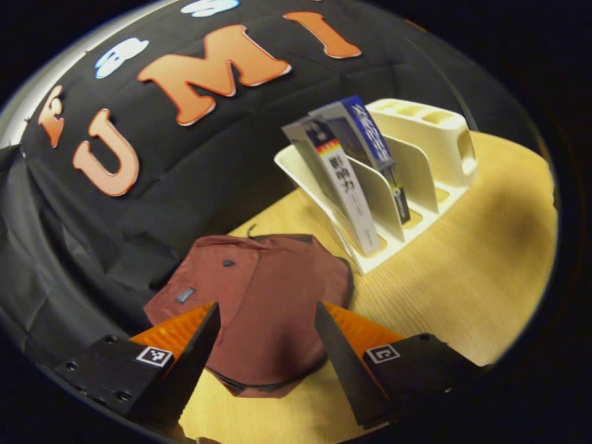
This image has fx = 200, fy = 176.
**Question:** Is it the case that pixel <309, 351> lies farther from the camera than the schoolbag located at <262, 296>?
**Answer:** no

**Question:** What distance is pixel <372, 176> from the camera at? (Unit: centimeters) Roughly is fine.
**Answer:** 25 cm

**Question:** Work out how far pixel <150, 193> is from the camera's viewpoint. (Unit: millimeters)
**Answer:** 511 mm

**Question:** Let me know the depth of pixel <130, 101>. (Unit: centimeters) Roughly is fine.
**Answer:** 32 cm

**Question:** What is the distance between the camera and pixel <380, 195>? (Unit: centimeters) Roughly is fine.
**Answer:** 27 cm

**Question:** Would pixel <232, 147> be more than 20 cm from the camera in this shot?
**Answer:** yes

